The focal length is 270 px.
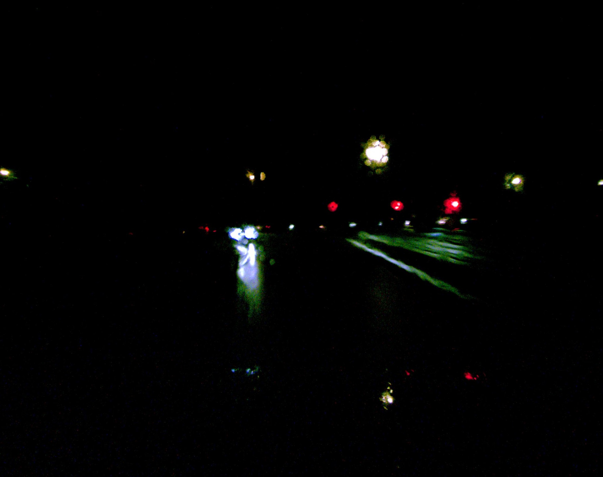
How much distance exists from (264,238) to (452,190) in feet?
89.9

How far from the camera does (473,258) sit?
4.88 m

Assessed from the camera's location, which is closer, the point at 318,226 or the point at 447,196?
the point at 447,196

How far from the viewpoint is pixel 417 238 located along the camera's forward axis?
7585 millimetres

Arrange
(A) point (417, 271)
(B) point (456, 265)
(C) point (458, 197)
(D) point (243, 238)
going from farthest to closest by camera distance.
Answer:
(C) point (458, 197)
(D) point (243, 238)
(A) point (417, 271)
(B) point (456, 265)

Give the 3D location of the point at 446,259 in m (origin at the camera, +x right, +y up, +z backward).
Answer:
(3.35, -0.48, -6.08)

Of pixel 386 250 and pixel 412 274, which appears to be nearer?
pixel 412 274

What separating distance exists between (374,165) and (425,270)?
47.9 metres

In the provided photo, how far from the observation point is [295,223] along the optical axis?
72.4m

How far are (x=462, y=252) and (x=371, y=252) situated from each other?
7249mm

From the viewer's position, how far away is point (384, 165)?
16218 mm

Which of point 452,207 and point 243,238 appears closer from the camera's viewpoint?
point 243,238

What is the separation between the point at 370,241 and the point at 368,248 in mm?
1130

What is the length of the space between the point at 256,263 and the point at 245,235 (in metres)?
13.7

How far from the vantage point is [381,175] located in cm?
1657

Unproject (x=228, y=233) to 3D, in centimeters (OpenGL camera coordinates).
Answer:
(-684, 50, -2558)

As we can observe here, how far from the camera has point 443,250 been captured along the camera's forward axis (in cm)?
607

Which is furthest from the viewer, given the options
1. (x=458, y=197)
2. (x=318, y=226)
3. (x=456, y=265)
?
(x=318, y=226)

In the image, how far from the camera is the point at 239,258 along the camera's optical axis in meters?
13.4

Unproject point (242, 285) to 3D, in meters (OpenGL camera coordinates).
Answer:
(-1.65, -1.32, -7.69)

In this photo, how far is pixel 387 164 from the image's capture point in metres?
16.2

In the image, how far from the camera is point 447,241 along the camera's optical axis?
5.80 m

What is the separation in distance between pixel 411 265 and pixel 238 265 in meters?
7.10
